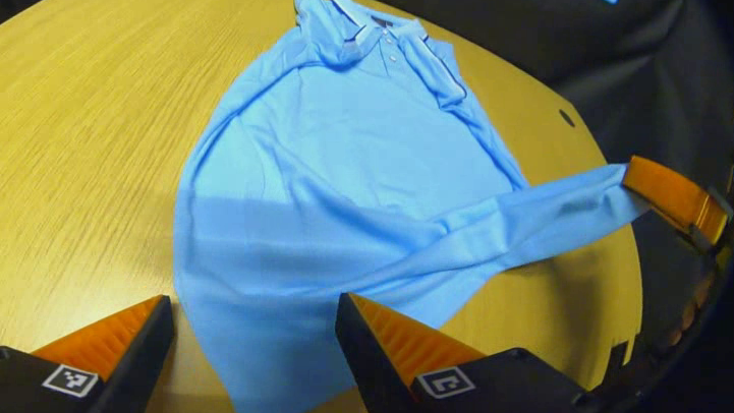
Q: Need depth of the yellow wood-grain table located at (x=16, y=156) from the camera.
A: Its depth is about 11.9 centimeters.
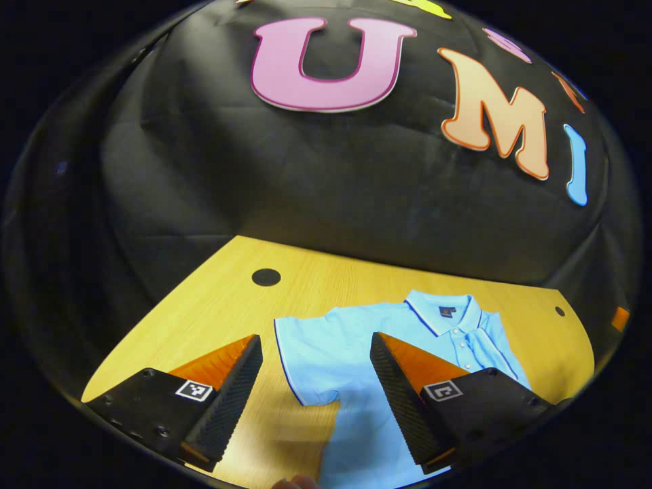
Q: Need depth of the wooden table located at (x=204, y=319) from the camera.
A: Its depth is about 26.3 centimeters.
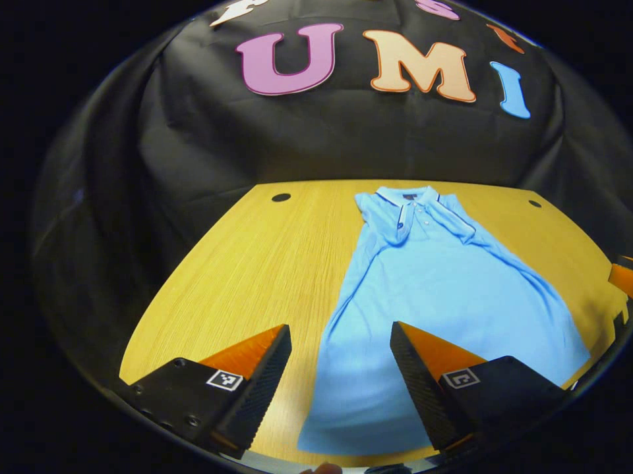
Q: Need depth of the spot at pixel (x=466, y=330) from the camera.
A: Its depth is about 17.8 centimeters.
